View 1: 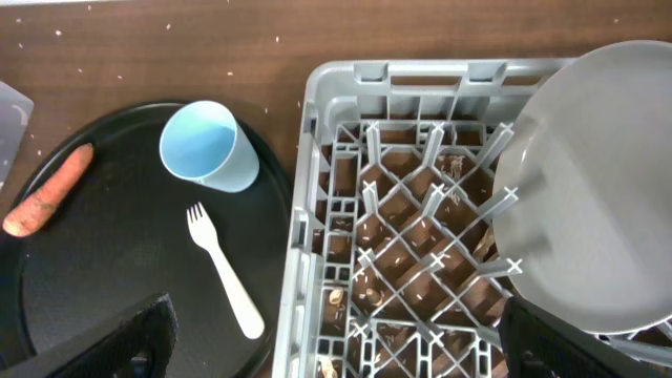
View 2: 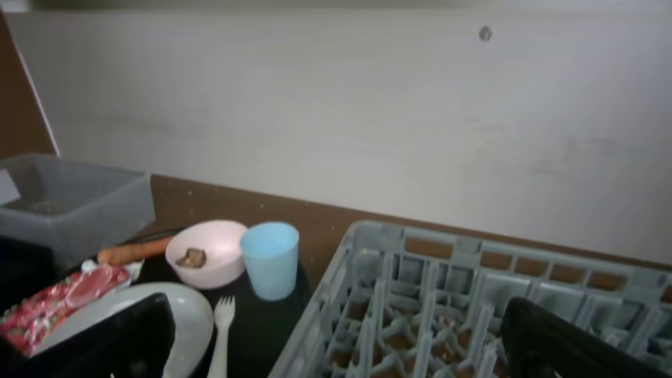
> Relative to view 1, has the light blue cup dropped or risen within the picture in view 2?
dropped
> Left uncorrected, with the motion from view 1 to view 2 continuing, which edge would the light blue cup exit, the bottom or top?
bottom
